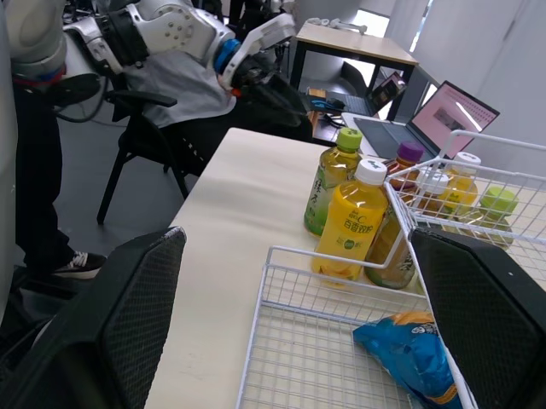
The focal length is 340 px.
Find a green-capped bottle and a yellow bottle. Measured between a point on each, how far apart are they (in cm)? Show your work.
Green-capped bottle: at (338, 162), depth ≈ 40.4 cm
Yellow bottle: at (461, 192), depth ≈ 34.9 cm
Difference across the image ≈ 12.6 cm
Depth difference = 40.4 - 34.9 = 5.5 cm
Straight-line distance = √(difference across the image² + depth difference²) = √(12.6² + 5.5²) = 13.7 cm
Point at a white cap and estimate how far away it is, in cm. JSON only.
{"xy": [370, 170], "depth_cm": 32.6}
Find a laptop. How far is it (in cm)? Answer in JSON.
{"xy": [452, 110], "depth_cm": 110.3}
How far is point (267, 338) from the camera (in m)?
0.32
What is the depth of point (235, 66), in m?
0.41
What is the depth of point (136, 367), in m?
0.07
